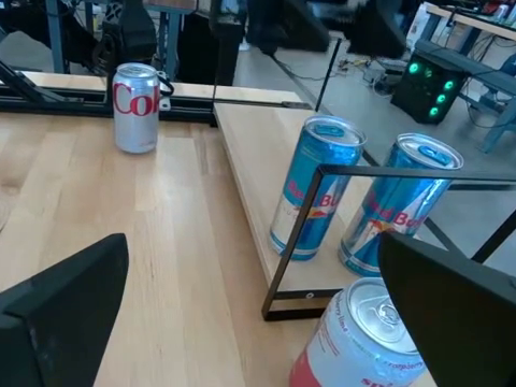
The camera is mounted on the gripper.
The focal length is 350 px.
Operator: How do I reposition the tool tip sideways and up or down so it's aimed at the silver Diet Coke can at column 359, row 354 in m? Round it. Format: JSON Count right and down as positive.
Robot: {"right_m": 0.07, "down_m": 0.11}
Operator: What's the remaining forward stroke to the silver Diet Coke can at column 359, row 354 in m? Round it. Format: JSON
Robot: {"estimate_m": 0.06}
